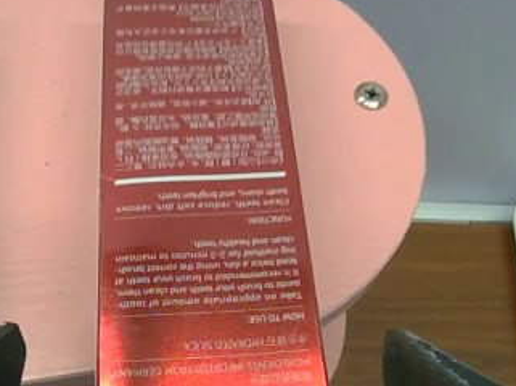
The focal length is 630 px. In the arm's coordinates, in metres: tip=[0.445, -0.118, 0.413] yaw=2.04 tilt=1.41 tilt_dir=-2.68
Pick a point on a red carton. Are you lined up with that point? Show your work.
Red carton: pixel (212, 378)
Going straight down, the gripper lands at: (201, 351)
Error right in the image ~ 0.002 m
Error up in the image ~ -0.007 m
Image right, in the arm's axes = (cos(yaw), sin(yaw)) = (cos(2.04), sin(2.04)) = (-0.452, 0.892)
Image up, in the arm's axes = (-sin(yaw), cos(yaw)) = (-0.892, -0.452)
Move = error right * image right + error up * image up = 0.002 * (-0.452, 0.892) + (-0.007) * (-0.892, -0.452) = (0.005, 0.005) m
Target = tip + move = (0.445, -0.118) + (0.005, 0.005) = (0.450, -0.113) m
Length of the move = sqrt(0.005**2 + 0.005**2) = 0.007 m
Lined up (within 0.02 m)? 0.007 < 0.02, so yes
